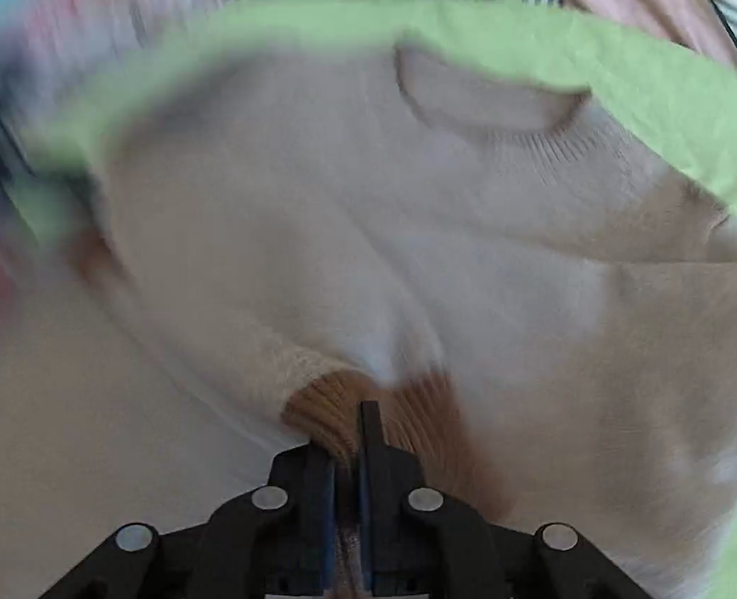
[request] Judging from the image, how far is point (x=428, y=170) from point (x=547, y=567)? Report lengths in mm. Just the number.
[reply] 245
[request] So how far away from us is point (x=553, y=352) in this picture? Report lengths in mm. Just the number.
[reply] 189
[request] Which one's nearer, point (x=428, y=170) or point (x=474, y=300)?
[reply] point (x=474, y=300)
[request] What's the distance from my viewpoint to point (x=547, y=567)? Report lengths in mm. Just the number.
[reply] 58
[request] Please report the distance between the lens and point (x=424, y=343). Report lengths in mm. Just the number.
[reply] 194
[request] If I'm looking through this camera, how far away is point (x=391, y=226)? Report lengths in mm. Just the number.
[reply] 249
